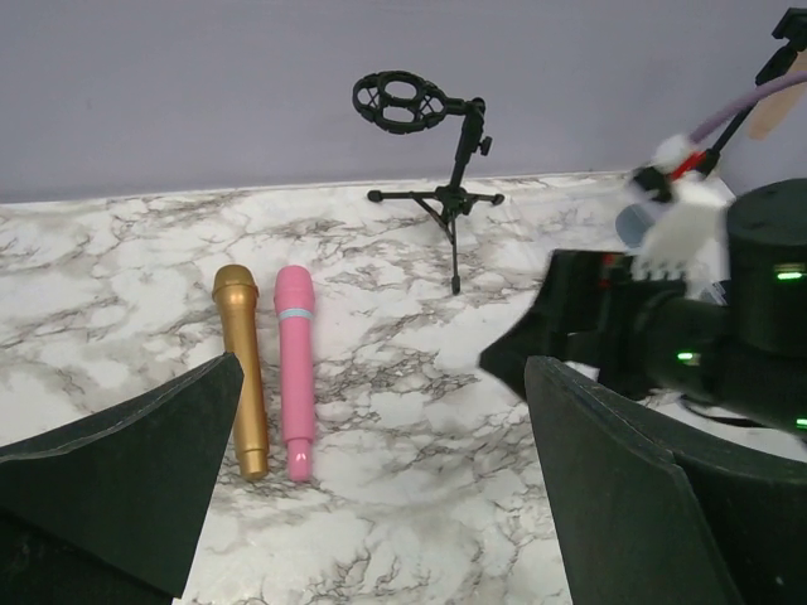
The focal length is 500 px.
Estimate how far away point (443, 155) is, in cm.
71.5
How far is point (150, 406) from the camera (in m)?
0.101
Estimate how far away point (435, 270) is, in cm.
63.8
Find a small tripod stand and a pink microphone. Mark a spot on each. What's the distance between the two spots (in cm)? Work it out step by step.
Small tripod stand: pixel (430, 106), depth ≈ 54.6 cm
Pink microphone: pixel (293, 284), depth ≈ 54.3 cm
Difference in the image plane ≈ 24.9 cm
Depth difference = 54.6 - 54.3 = 0.3 cm
Straight-line distance = √(difference in the image plane² + depth difference²) = √(24.9² + 0.3²) = 24.9 cm
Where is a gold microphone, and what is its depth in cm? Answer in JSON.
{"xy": [233, 286], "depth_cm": 52.7}
